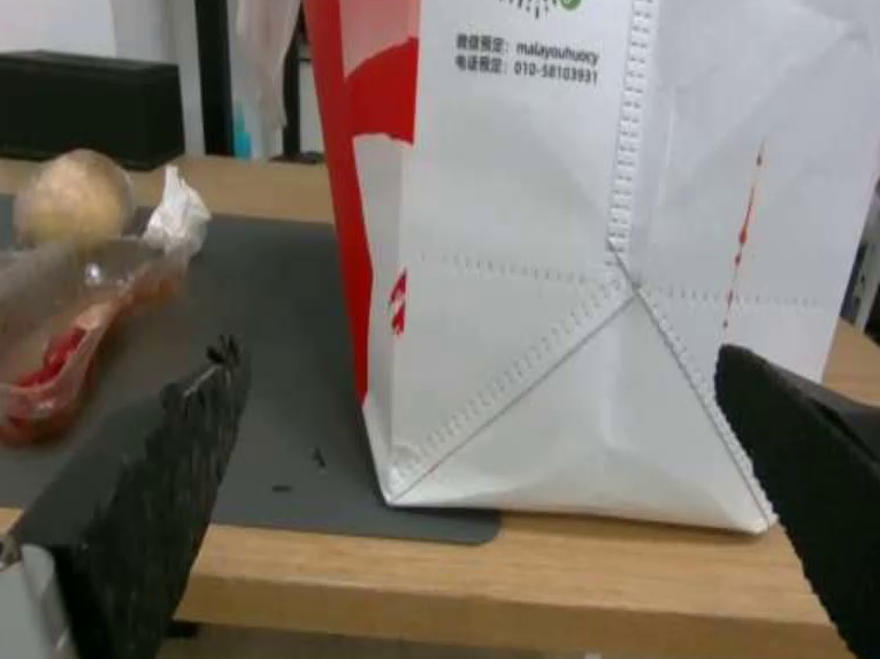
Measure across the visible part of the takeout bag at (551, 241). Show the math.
Physical size ≈ 24.1 cm
Edge pixels: (339, 241), (857, 241)
Size in the image = 857 - 339 = 518 px
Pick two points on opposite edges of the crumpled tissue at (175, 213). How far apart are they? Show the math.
Physical size ≈ 4.6 cm
Edge pixels: (156, 207), (207, 224)
Size in the image = sqrt((207 - 156)^2 + (224 - 207)^2) = 54 px
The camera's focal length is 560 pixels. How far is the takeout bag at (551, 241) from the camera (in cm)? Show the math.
Distance = focal length * physical size / size in the image = 560 * 24.1 / 518 = 26.1 cm
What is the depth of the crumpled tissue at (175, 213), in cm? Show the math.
Distance = focal length * physical size / size in the image = 560 * 4.6 / 54 = 47.7 cm
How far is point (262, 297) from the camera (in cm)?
46.8
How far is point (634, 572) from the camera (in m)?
0.277
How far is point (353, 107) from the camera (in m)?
0.262
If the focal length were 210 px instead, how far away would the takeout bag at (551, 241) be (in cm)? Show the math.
Distance = focal length * physical size / size in the image = 210 * 24.1 / 518 = 9.8 cm
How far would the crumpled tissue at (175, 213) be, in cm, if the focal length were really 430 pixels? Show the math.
Distance = focal length * physical size / size in the image = 430 * 4.6 / 54 = 36.6 cm
